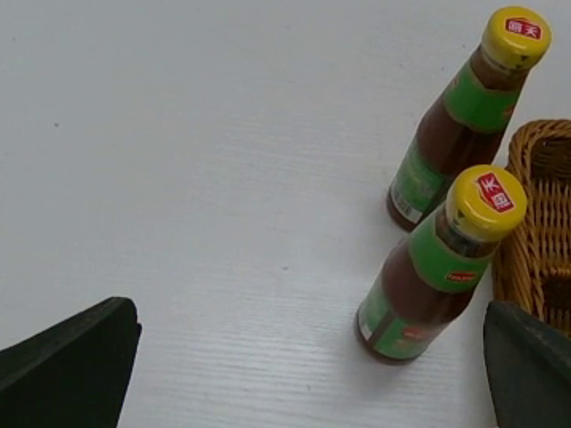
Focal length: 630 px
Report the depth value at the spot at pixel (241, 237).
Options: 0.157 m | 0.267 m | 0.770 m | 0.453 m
0.453 m

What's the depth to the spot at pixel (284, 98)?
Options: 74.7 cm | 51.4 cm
51.4 cm

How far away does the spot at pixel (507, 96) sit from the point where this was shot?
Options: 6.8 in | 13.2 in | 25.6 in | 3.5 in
13.2 in

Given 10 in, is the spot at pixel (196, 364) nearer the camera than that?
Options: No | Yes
No

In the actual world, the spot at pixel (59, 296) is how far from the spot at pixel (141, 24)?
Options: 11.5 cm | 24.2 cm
24.2 cm

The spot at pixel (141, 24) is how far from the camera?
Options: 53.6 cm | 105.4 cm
53.6 cm

